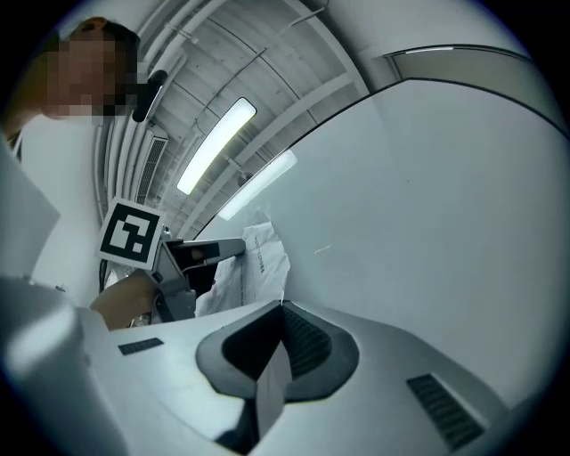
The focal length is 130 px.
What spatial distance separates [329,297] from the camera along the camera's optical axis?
0.097 m

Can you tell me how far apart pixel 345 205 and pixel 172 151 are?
201.6cm

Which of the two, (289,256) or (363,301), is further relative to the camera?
(289,256)

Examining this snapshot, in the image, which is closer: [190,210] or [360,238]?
[360,238]

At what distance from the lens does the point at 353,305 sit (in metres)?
0.082

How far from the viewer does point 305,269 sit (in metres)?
0.128

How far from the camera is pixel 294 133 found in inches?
52.60

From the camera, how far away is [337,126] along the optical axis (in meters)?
0.262

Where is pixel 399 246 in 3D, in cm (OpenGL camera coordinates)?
(8.5, -1.3, -8.1)

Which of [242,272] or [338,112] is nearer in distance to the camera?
[242,272]

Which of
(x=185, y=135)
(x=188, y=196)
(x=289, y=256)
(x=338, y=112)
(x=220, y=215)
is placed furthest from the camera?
(x=188, y=196)

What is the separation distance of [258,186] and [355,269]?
333 millimetres

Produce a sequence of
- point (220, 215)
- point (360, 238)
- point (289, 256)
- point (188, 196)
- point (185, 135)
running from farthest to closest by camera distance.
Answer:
point (188, 196) → point (185, 135) → point (220, 215) → point (289, 256) → point (360, 238)

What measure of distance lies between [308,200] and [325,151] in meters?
0.125

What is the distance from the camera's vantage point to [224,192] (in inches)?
67.30

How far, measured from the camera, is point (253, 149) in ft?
4.079

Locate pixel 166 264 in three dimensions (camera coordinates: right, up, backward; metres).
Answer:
(-0.134, -0.040, -0.120)

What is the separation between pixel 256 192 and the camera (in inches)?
13.86

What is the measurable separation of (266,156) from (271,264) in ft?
5.345

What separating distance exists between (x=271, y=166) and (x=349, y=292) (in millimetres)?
397

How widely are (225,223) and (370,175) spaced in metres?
0.378

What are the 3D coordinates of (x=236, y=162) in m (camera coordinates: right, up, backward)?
(-0.502, 0.695, -1.277)
